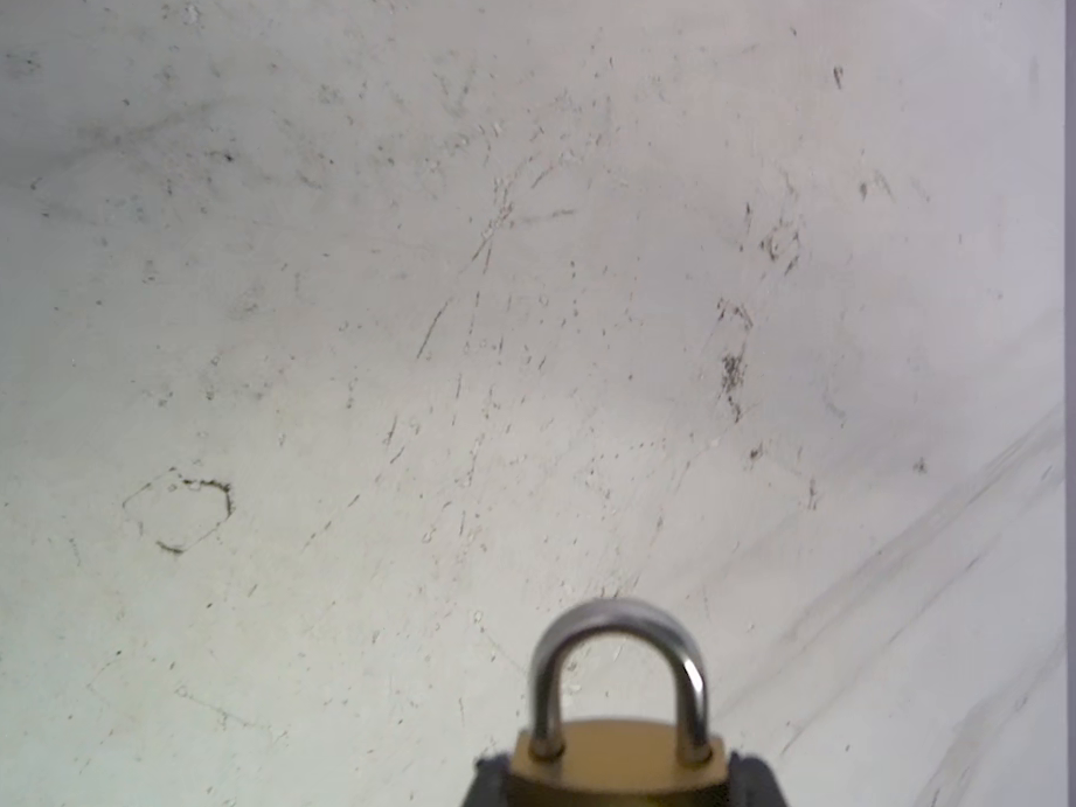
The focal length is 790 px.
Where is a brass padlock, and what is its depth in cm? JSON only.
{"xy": [612, 784], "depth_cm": 8.5}
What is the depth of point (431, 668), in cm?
24.7
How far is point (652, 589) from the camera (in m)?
0.308
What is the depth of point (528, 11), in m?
0.287
